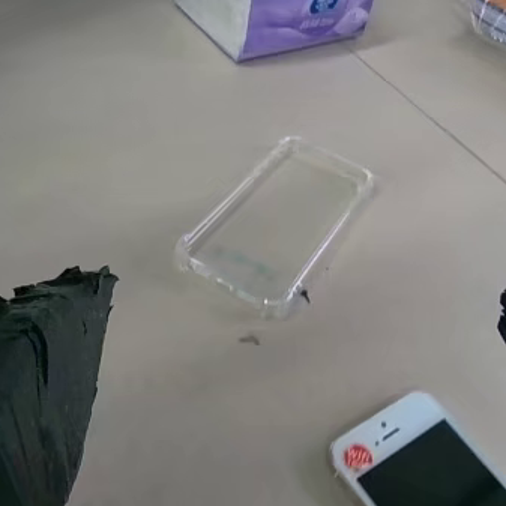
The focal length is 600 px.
**Question:** Moving the case near (278, 221) toward the phone: is that a move to the left or to the right in this view?
**Answer:** right

**Question:** Based on the image, is the case near (278, 221) less than 0.1 meters across? Write 1 for yes and 0 for no.
**Answer:** 1

**Question:** Judging by the image, which way, down or up, should the case near (278, 221) go to reach the phone?
**Answer:** down

